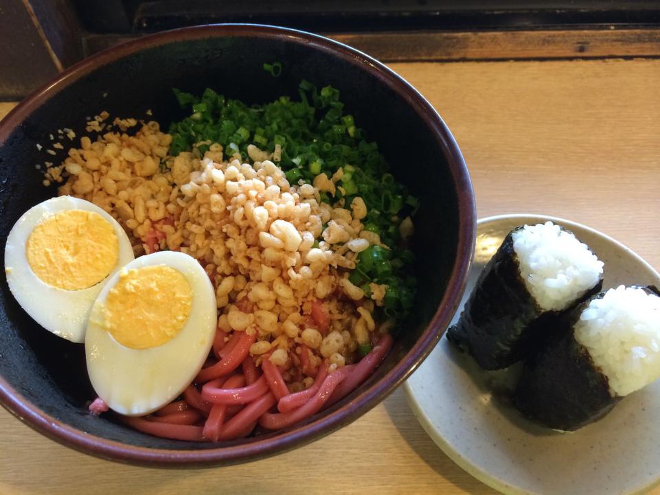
Operator: Width of the white rice near <555, 265> please.
[A] 31 millimetres
[B] 57 millimetres
Robot: A
Operator: What's the grasp width for the hard boiled egg half near <150, 331>?
[A] 296 millimetres
[B] 155 millimetres
[C] 81 millimetres
[D] 42 millimetres
Robot: D
Operator: Give the depth of the white rice near <555, 265> relative to the camera.
[A] 126 millimetres
[B] 61 millimetres
[C] 264 millimetres
Robot: C
Operator: Not the pixel distance, the real one: how far is the pink noodle near <304, 408> from the egg yolk near <72, 249>?
[A] 100 millimetres
[B] 68 millimetres
[C] 46 millimetres
Robot: A
Operator: How about the egg yolk near <72, 249>, does it exceed 50 millimetres across?
[A] Yes
[B] No
Robot: B
